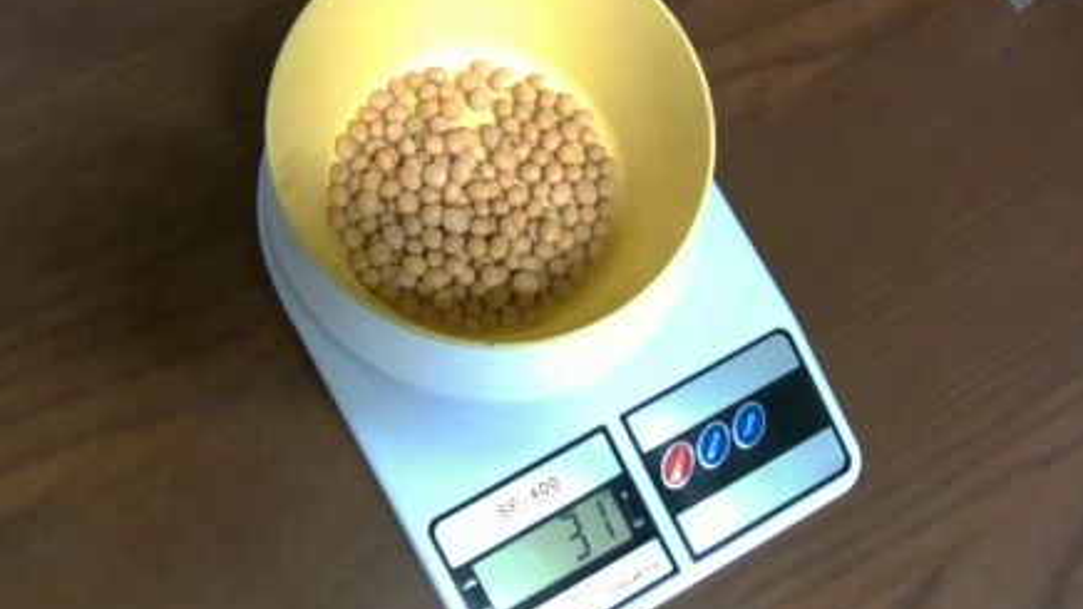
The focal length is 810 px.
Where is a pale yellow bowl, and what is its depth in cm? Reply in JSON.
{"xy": [575, 26], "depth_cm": 23.8}
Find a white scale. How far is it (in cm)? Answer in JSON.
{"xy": [580, 498], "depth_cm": 26.4}
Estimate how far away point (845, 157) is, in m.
0.312
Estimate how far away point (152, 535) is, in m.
0.270
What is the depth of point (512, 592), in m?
0.259
